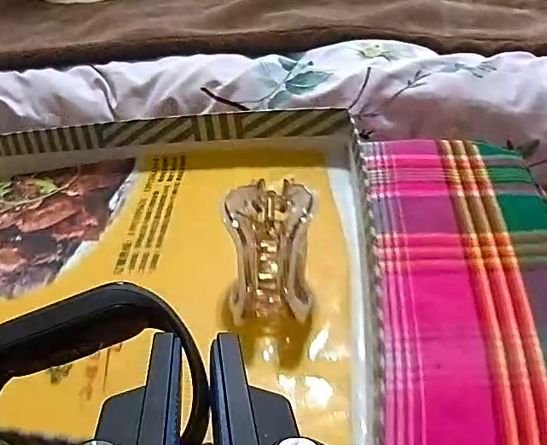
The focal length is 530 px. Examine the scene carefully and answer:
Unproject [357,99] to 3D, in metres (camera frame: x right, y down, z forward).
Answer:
(0.092, -0.130, 0.550)

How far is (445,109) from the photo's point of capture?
0.533 meters

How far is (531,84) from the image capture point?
0.531m

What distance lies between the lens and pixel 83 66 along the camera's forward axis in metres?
0.637

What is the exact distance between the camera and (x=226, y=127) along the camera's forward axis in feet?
1.150

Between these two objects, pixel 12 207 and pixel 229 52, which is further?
pixel 229 52

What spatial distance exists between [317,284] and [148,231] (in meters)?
0.107

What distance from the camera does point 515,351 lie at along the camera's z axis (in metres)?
0.230

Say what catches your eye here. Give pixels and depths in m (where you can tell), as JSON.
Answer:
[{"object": "plaid cloth", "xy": [468, 295], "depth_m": 0.260}, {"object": "yellow tray", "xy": [369, 295]}, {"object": "wristband", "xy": [92, 329], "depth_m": 0.125}]

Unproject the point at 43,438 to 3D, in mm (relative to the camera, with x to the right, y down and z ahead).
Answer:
(-87, 85, 178)

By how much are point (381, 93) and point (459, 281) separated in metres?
0.324

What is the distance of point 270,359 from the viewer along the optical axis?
23.8 centimetres

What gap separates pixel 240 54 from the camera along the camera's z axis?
0.629 m

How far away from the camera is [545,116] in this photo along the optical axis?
52.1 centimetres

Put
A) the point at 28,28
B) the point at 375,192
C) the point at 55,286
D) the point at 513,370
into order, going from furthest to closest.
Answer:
the point at 28,28, the point at 375,192, the point at 55,286, the point at 513,370

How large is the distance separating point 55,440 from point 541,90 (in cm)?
57.2

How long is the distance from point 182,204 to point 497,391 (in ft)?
0.701

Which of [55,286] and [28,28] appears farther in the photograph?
[28,28]
